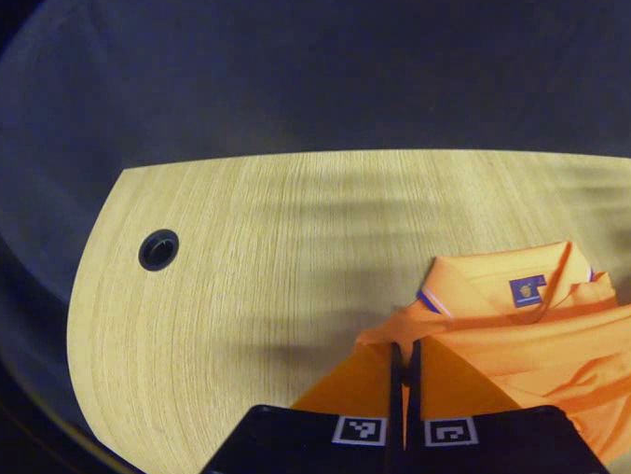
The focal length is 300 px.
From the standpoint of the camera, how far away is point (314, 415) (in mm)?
78

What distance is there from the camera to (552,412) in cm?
5.2

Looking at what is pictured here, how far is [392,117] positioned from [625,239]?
347 mm

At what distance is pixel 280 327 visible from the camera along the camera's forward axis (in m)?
0.256

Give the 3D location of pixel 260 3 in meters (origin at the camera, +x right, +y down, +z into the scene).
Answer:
(-0.072, -0.225, 0.185)

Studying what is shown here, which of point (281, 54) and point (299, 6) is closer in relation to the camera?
point (299, 6)

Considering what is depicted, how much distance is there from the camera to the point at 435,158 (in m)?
0.337

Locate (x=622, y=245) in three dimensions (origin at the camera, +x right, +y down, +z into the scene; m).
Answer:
(0.358, 0.024, 0.215)

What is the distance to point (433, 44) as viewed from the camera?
20.3 centimetres

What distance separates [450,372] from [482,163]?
0.322 metres

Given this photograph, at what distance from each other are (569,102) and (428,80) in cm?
18.8

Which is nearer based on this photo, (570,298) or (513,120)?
(570,298)

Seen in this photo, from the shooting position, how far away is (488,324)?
8.37 inches

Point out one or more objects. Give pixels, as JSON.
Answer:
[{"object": "shirt", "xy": [555, 354]}]

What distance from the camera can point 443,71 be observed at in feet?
0.755

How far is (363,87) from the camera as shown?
10.45 inches

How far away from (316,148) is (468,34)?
0.237 m

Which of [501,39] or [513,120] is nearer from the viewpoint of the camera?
[501,39]
